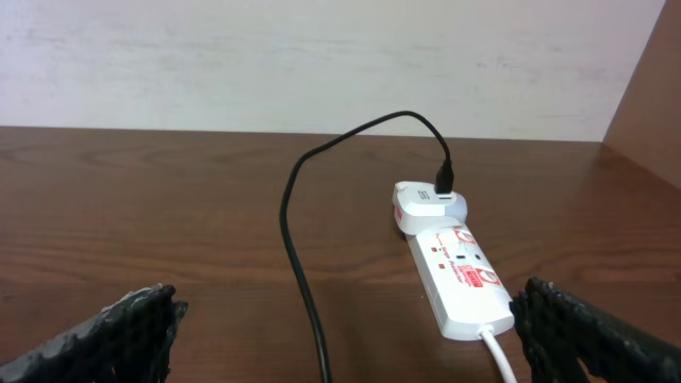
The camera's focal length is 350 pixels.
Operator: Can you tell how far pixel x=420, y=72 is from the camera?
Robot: About 568 millimetres from the camera.
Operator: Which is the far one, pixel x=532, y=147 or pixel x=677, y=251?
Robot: Pixel x=532, y=147 is further away.
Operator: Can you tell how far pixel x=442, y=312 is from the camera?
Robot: Roughly 274 millimetres.
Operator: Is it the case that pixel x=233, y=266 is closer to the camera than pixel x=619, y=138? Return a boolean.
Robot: true
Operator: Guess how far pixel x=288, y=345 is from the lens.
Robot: Depth: 261 millimetres.
